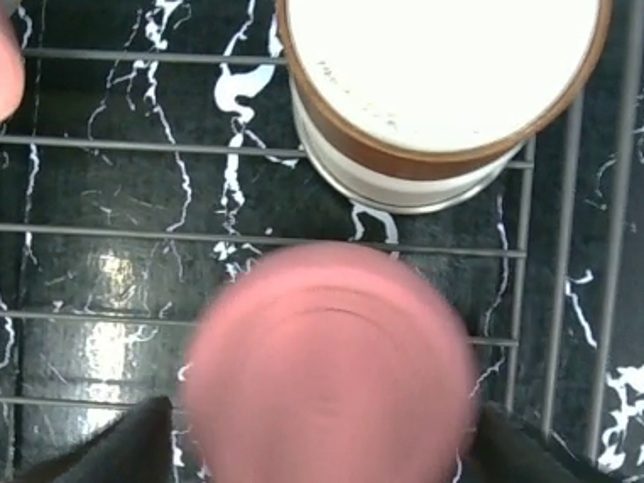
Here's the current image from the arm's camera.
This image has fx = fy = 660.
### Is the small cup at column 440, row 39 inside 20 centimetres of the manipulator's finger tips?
Yes

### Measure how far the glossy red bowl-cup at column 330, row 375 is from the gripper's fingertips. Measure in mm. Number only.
35

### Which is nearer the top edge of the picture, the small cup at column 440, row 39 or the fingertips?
The small cup at column 440, row 39

